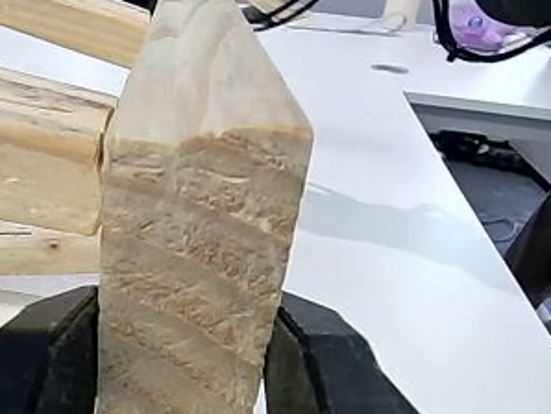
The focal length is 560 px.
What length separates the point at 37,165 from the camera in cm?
10.9

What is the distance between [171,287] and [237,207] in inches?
0.62

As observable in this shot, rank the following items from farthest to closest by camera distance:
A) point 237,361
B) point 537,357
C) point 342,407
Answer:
point 537,357, point 237,361, point 342,407

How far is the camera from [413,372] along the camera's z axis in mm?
299

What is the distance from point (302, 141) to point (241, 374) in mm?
38

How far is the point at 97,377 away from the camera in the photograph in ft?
0.280

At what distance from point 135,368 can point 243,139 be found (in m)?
0.040

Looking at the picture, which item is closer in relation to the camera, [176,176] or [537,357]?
[176,176]

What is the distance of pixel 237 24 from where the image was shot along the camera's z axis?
0.111 m

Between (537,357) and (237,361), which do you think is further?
(537,357)

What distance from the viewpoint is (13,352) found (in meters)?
0.068

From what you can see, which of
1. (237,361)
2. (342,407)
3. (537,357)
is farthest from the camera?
(537,357)

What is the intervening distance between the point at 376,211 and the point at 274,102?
1.268 ft

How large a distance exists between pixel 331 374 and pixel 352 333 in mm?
11

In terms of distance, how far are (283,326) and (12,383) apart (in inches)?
1.57

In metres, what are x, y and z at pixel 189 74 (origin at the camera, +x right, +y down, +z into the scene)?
(-0.015, -0.022, 0.095)

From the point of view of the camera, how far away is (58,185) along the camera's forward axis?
111 mm

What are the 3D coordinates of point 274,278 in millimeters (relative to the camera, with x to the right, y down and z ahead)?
(0, 11, 84)

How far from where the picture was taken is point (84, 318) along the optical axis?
8.0 cm

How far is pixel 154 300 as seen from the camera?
82 mm

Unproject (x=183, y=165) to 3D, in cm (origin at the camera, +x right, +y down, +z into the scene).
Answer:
(-1.3, -0.6, 7.7)

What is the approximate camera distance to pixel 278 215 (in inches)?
3.21
